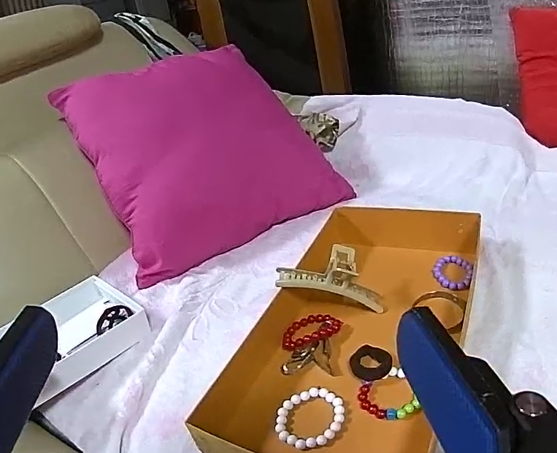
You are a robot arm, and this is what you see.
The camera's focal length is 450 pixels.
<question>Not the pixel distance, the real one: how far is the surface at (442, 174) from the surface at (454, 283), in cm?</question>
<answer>roughly 32.9 cm</answer>
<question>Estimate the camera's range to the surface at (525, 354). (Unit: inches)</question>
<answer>Approximately 15.6 in.</answer>
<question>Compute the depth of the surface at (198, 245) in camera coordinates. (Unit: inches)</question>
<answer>Estimated at 25.3 in.</answer>
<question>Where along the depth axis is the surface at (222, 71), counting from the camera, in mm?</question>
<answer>Approximately 755 mm.</answer>
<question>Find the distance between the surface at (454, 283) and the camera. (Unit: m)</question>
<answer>Maybe 0.497 m.</answer>
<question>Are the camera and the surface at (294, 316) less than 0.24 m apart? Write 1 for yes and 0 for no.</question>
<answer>0</answer>
